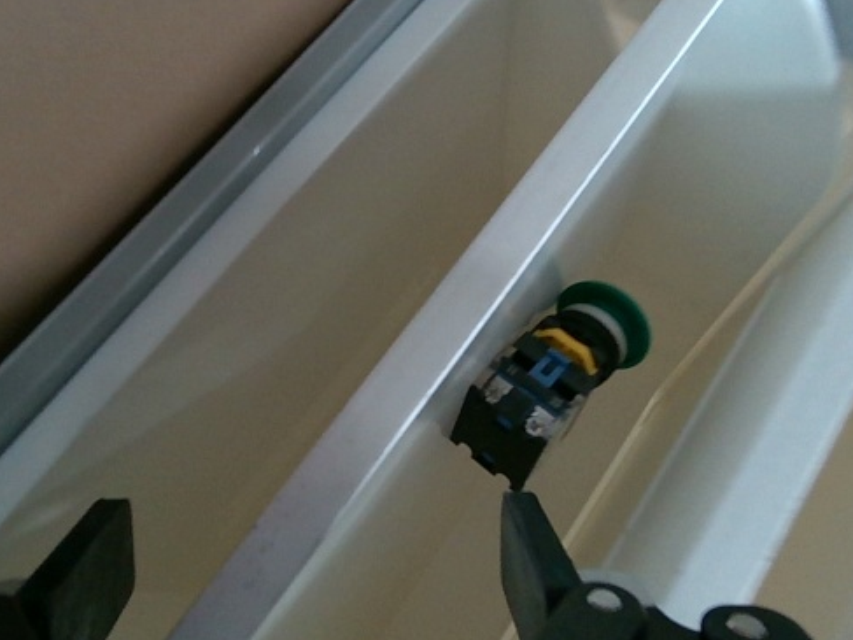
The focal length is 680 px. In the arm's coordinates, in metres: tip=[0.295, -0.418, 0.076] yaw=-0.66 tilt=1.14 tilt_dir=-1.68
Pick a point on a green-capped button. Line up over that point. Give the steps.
Green-capped button: at (561, 377)
Where the gripper would land: (320, 515)
Gap right in the picture: about 0.078 m
Gap up in the picture: about -0.018 m (measured parallel to the ground, though from here the point appears above the landing spot)
Picture right, in the arm's axes = (cos(yaw), sin(yaw)) = (cos(-0.66), sin(-0.66)) = (0.790, -0.613)
Picture up, in the arm's axes = (-sin(yaw), cos(yaw)) = (0.613, 0.790)
Move = gap right * picture right + gap up * picture up = 0.078 * (0.790, -0.613) + (-0.018) * (0.613, 0.790) = (0.051, -0.062) m
Target = tip + move = (0.295, -0.418) + (0.051, -0.062) = (0.346, -0.480) m
Length of the move = sqrt(0.051^2 + (-0.062)^2) = 0.080 m
Lined up before the move (within 0.02 m)? 0.080 >= 0.02, so no
